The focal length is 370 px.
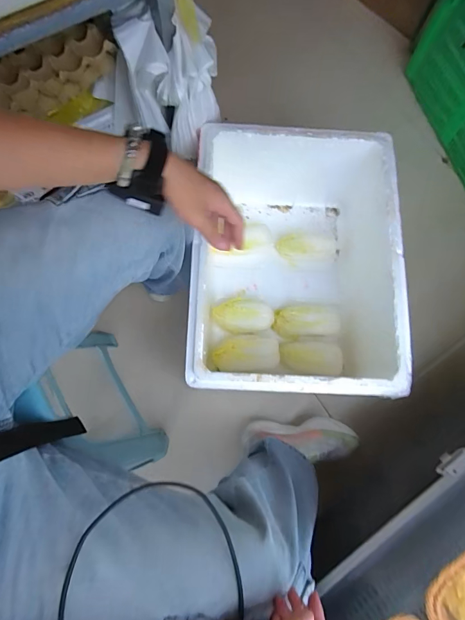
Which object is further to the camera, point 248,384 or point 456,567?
point 248,384

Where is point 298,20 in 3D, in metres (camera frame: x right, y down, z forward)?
(0.281, -1.227, 1.559)

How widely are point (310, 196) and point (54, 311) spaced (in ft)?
2.641

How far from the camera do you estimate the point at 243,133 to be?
0.844 m

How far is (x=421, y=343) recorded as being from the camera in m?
1.175

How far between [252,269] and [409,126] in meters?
0.728

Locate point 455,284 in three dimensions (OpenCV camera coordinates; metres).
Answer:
(0.701, -0.080, 1.157)

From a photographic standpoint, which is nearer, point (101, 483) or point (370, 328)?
point (101, 483)

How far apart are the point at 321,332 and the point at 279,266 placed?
9.17 inches

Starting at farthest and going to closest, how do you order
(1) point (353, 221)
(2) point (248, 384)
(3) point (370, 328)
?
1. (1) point (353, 221)
2. (3) point (370, 328)
3. (2) point (248, 384)

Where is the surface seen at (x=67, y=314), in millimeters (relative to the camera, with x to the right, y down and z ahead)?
(-219, 6, 490)

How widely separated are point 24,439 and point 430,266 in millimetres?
1215

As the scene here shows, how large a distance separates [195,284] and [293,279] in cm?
38.5

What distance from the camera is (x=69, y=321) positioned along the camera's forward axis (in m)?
0.497

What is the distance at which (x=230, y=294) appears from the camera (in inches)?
41.20

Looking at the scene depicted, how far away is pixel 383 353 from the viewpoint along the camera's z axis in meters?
0.895

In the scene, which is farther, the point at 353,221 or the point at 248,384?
the point at 353,221

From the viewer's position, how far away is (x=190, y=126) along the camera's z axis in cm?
82.1

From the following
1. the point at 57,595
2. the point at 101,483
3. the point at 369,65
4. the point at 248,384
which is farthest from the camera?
the point at 369,65

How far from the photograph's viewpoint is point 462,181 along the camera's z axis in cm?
111.3

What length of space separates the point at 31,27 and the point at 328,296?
2.762ft

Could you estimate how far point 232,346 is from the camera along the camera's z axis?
93.5 cm

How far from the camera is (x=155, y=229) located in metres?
0.530
